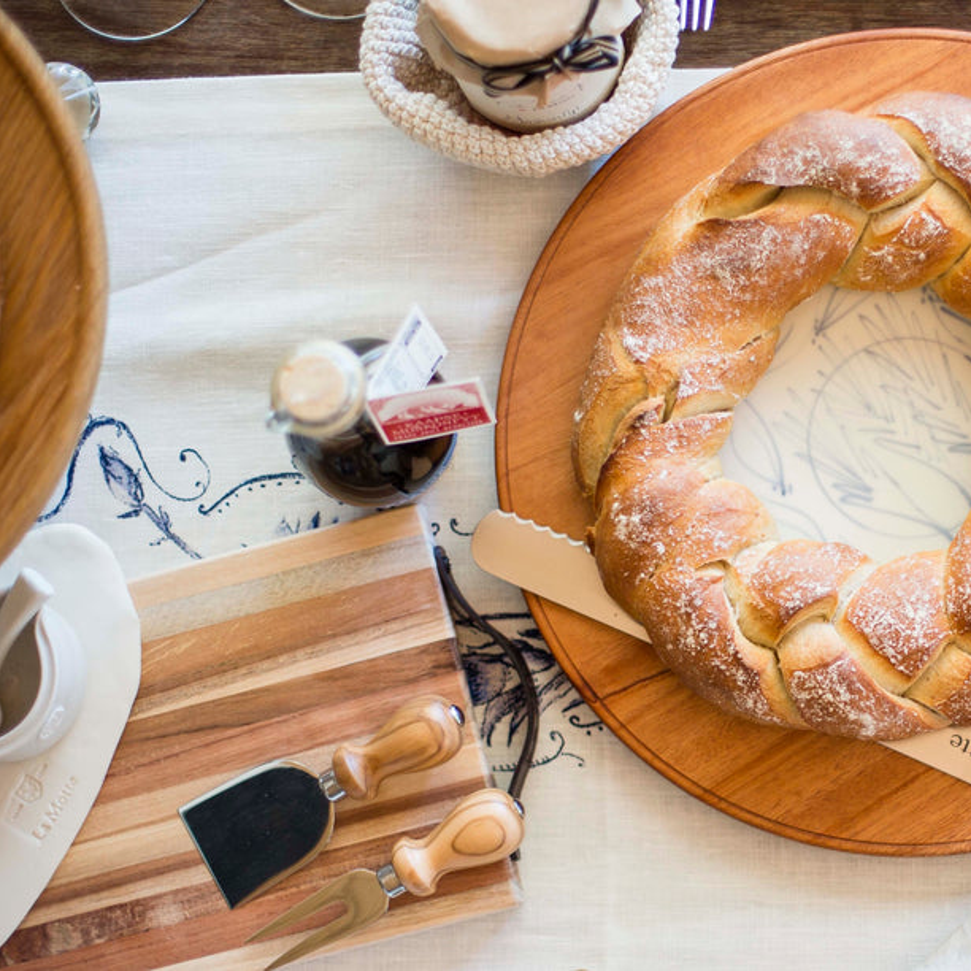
What's the grasp width for the cheese slicer near (307, 800)? Roughly is fine. Reply in plain English.
The estimated width of the cheese slicer near (307, 800) is 0.04 m.
What distance is there between the cheese slicer near (307, 800) and the white ceramic jug near (21, 686)? Roughly is fine. Reply in plain English.
The direct distance between the cheese slicer near (307, 800) and the white ceramic jug near (21, 686) works out to 0.14 m.
how long is the cheese slicer near (307, 800)
Roughly is fine. Reply in plain English.
The true length of the cheese slicer near (307, 800), not its pixel size, is 0.13 m.
